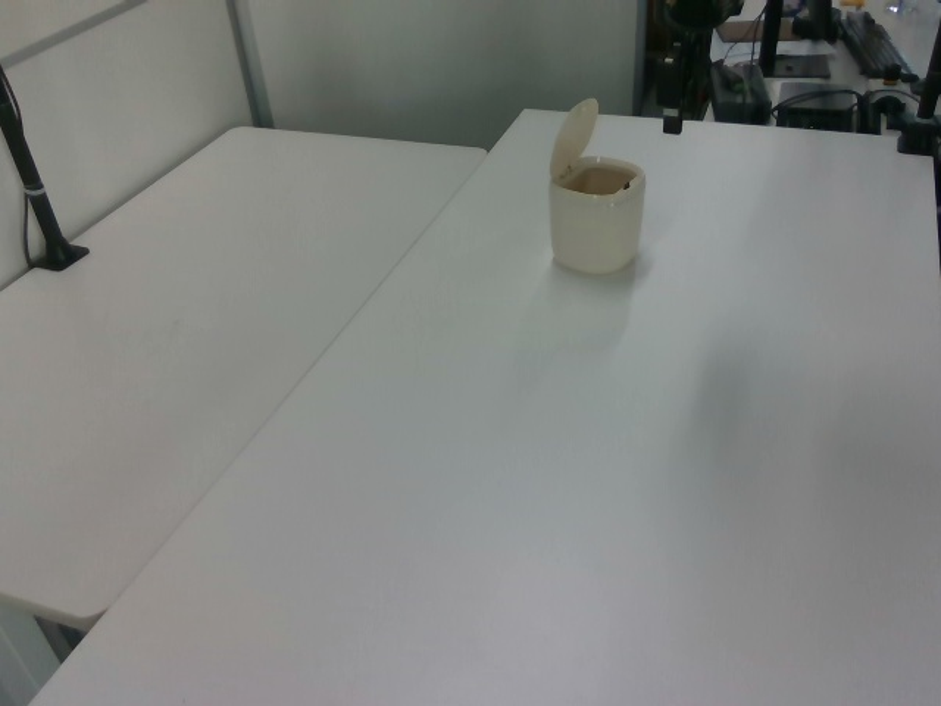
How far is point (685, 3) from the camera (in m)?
0.95
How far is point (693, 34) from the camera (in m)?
0.99
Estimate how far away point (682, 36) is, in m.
0.97
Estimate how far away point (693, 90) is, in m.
1.07
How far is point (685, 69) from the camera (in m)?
1.00
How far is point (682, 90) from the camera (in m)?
1.01
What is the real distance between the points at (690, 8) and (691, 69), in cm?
7.2
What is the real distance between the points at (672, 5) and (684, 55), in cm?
5.5
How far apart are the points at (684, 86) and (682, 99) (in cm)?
1.4
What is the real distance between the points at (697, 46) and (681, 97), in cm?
5.7
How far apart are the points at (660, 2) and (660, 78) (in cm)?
7.9
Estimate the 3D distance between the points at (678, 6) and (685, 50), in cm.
4.8
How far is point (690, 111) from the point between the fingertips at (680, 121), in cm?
2.9
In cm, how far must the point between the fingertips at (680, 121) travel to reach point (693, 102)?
3.2
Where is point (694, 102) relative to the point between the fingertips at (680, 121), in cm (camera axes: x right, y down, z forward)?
1.9, -2.5, 0.7
